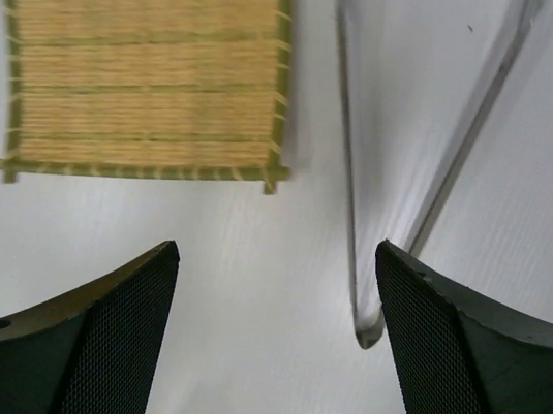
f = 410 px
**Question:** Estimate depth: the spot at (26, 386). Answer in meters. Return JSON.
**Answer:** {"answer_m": 0.064}

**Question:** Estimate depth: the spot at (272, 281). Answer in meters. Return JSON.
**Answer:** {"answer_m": 0.302}

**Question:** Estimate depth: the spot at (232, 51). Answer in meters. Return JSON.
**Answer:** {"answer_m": 0.270}

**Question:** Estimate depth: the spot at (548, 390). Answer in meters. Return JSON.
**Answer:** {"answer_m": 0.055}

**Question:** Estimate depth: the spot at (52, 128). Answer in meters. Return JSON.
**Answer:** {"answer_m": 0.300}

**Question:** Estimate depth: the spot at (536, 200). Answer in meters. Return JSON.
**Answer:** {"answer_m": 0.256}

